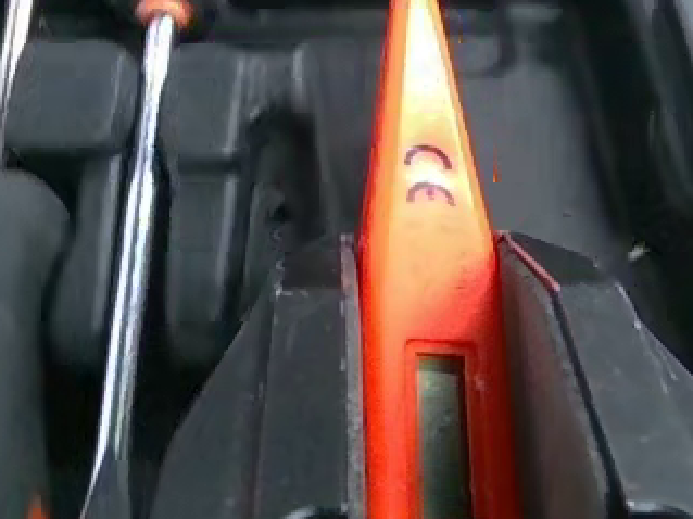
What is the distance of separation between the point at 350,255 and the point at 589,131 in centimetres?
7.1

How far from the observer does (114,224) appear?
119 mm

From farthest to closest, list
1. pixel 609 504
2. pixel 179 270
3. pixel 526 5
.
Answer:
pixel 526 5
pixel 179 270
pixel 609 504

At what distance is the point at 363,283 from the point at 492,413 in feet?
0.06

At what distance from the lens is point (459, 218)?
0.308 ft

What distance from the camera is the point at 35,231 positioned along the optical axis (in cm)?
11.5

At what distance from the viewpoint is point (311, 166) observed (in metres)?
0.12

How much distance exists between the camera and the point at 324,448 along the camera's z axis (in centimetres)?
6.3

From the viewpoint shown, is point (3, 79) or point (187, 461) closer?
point (187, 461)

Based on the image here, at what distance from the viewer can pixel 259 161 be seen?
126mm

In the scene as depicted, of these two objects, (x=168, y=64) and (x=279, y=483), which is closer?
(x=279, y=483)

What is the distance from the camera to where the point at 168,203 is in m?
0.12

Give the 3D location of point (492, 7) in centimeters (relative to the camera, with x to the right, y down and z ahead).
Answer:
(2.6, -4.5, 15.2)

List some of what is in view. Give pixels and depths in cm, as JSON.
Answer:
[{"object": "thin red tester screwdriver", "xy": [424, 348], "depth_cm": 8.5}]

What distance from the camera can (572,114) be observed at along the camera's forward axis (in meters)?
0.14

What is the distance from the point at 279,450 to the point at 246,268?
0.06 meters

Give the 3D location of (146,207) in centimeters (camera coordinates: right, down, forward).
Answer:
(-2.8, -0.7, 11.9)
